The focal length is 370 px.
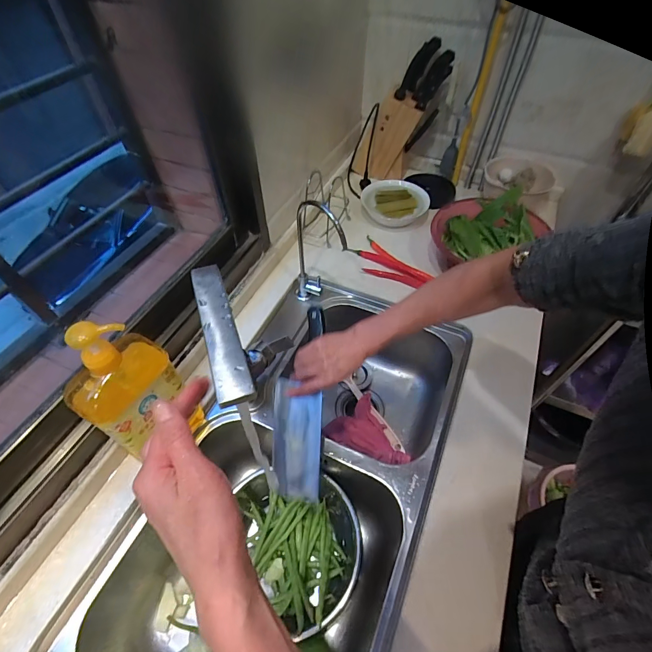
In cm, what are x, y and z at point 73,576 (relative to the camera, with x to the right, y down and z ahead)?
(-34.4, 34.2, 49.8)

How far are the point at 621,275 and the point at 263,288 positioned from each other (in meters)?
0.648

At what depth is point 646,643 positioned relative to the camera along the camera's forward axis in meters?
0.199

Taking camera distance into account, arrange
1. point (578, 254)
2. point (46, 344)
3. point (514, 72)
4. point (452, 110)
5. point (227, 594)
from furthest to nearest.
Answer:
point (452, 110)
point (514, 72)
point (46, 344)
point (578, 254)
point (227, 594)

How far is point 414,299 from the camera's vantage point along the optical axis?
0.510 metres

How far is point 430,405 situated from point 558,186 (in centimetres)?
67.6

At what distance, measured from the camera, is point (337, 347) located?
555 mm

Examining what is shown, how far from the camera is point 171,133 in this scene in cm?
74.8

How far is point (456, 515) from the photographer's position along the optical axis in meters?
0.541

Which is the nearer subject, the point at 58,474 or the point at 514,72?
the point at 58,474

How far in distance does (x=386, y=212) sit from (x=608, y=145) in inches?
21.93

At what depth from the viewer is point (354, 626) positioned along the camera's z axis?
622 mm

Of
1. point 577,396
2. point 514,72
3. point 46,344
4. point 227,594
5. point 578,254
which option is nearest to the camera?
point 227,594

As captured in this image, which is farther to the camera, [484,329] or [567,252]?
[484,329]

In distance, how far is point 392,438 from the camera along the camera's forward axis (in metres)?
0.802

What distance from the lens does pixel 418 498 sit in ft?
1.896

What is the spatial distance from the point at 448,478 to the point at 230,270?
0.565 meters

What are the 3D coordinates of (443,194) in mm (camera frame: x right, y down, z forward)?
(329, -370, 1025)

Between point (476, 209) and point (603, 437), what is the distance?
73.5cm

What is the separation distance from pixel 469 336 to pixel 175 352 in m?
0.573

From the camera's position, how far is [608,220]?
100.9 centimetres

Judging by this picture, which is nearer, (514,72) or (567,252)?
(567,252)

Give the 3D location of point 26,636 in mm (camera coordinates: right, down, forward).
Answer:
(-376, 391, 459)
